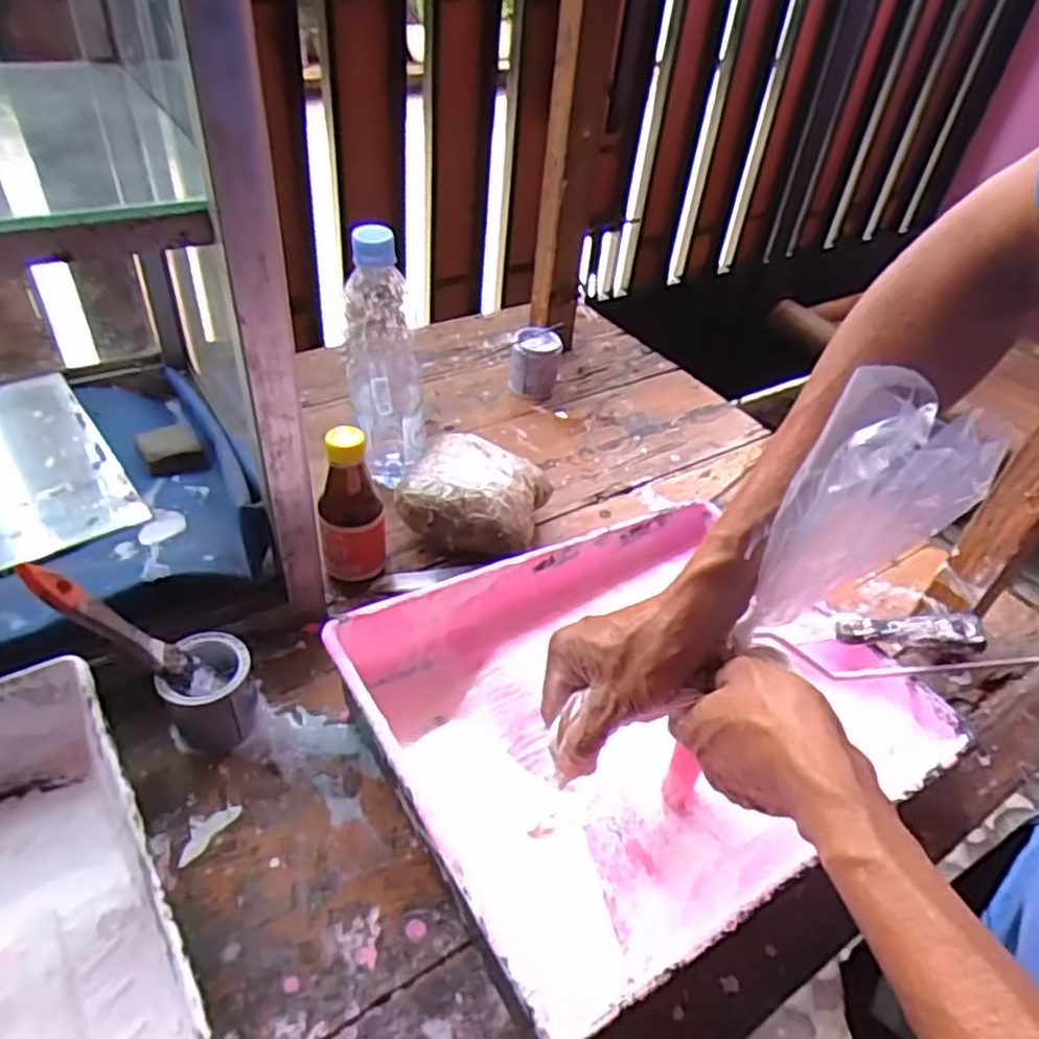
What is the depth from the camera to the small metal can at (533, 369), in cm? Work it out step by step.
Opposite edges: (536, 326), (536, 403)
Real size parallel to the image plane ≈ 8.9 cm
Size in the image = 403 - 326 = 77 px
Focal length ≈ 730 px
Distance = focal length × real size / size in the image = 730 × 8.9 / 77 = 84.4 cm
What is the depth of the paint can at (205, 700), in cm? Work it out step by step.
Opposite edges: (210, 631), (210, 754)
Real size parallel to the image plane ≈ 8.3 cm
Size in the image = 754 - 631 = 123 px
Distance = focal length × real size / size in the image = 730 × 8.3 / 123 = 49.3 cm
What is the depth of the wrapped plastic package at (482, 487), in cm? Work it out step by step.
Opposite edges: (405, 476), (534, 541)
Real size parallel to the image plane ≈ 12.8 cm
Size in the image = √((534 - 405)² + (541 - 476)²) = 144 px
Distance = focal length × real size / size in the image = 730 × 12.8 / 144 = 64.9 cm
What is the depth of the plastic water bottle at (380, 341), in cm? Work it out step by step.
Opposite edges: (357, 225), (395, 489)
Real size parallel to the image plane ≈ 23.5 cm
Size in the image = √((395 - 357)² + (489 - 225)²) = 267 px
Distance = focal length × real size / size in the image = 730 × 23.5 / 267 = 64.3 cm
